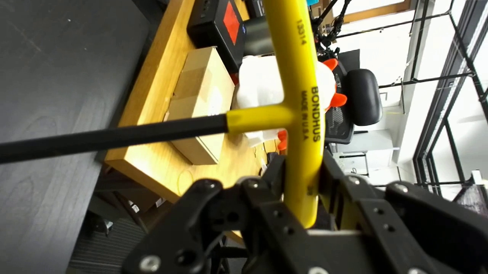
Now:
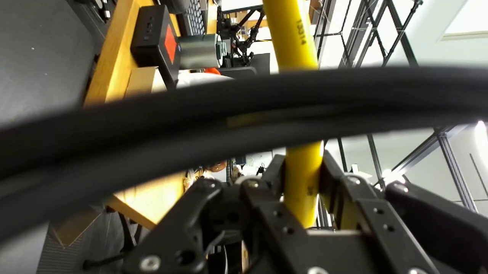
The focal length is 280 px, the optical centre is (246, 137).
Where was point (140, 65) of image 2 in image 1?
[197, 47]
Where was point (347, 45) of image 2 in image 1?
[458, 25]
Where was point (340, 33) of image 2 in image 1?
[448, 13]
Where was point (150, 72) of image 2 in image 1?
[207, 52]
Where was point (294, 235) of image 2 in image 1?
on the gripper
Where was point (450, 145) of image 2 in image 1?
out of view
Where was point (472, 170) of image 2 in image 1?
out of view
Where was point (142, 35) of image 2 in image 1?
[199, 14]
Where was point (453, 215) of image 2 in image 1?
on the gripper
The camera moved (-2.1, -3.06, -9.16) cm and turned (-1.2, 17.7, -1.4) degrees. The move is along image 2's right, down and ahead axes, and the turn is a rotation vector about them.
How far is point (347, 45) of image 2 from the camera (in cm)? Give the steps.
In image 1: (458, 25)
Lens distortion: small
With the camera's turn undone = (458, 25) rotated by (1.2, -17.7, 1.4) degrees = (348, 40)
Disparity in y = 40 - 45 = -5 px, too small to triangulate
Estimated depth ≈ 424.2 cm
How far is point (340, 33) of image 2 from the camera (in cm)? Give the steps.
In image 1: (448, 13)
Lens distortion: small
With the camera's turn undone = (448, 13) rotated by (1.2, -17.7, 1.4) degrees = (341, 28)
Disparity in y = 28 - 33 = -5 px, too small to triangulate
Estimated depth ≈ 405.9 cm
